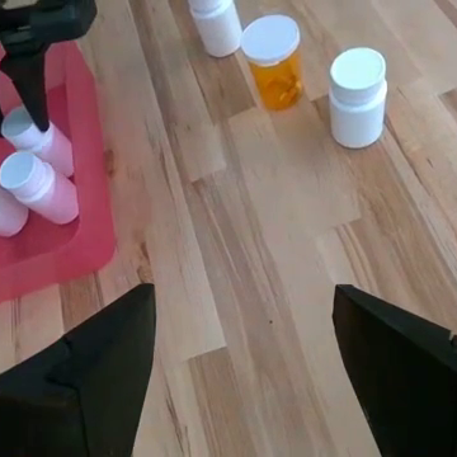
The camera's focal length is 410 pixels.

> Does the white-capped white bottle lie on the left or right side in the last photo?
right
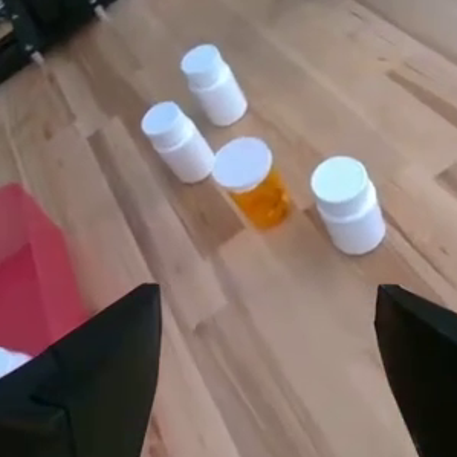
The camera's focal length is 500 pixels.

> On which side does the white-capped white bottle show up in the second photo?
right
